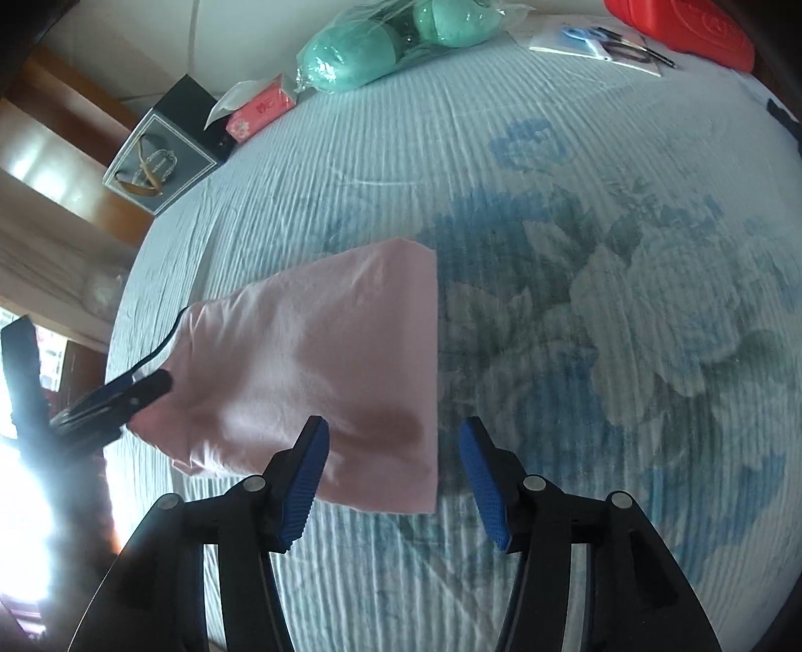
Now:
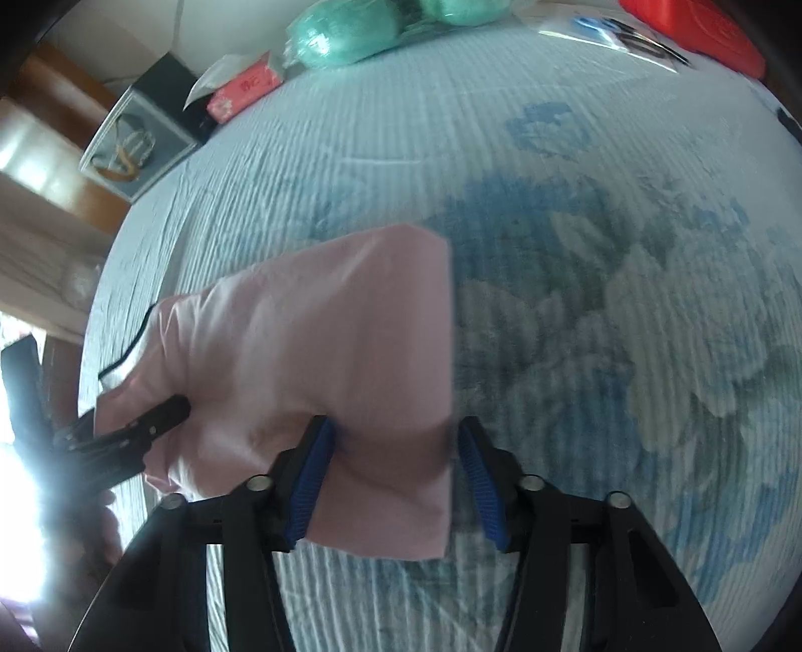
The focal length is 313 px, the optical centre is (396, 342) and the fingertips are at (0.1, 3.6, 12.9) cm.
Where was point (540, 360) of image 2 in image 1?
[511, 347]
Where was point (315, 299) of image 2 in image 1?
[327, 298]
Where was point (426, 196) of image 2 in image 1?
[420, 212]
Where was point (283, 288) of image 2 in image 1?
[301, 292]
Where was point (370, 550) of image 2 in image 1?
[367, 507]
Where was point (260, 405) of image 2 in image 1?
[279, 393]
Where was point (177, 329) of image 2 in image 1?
[205, 329]
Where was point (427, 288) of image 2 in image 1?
[416, 288]
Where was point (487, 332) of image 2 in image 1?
[468, 325]
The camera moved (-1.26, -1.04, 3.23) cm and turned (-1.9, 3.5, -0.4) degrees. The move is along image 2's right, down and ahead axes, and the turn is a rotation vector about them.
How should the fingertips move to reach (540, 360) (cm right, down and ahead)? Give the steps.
In image 1: (511, 347)
Lens distortion: too large to triangulate
Estimated depth ≈ 12.7 cm
Right of the camera ≈ 6.3 cm
Down from the camera ≈ 0.8 cm
Offset = (right, down, depth) - fingertips = (6.3, 0.8, 12.7) - (0.1, 3.6, 12.9) = (6.2, -2.8, -0.2) cm
Between the fingers? no
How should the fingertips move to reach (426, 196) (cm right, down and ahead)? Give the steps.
In image 1: (420, 212)
Lens distortion: small
With the camera's turn undone = (420, 212) rotated by (1.9, -3.5, 0.4) degrees = (402, 200)
Shift in x = 402 - 426 = -24 px
Pixels from centre = 402 - 396 = 6 px
Depth = (focal length × move right - pixels from centre × move ahead) / shift = (313 × (-1.26) - 6 × 3.23) / (-24) = (-394.38 - 19.38) / (-24) = -413.76 / (-24) = 17.2 cm
Right of the camera ≈ 1.8 cm
Down from the camera ≈ -8.7 cm
Offset = (right, down, depth) - fingertips = (1.8, -8.7, 17.2) - (0.1, 3.6, 12.9) = (1.7, -12.3, 4.3) cm
Between the fingers? no
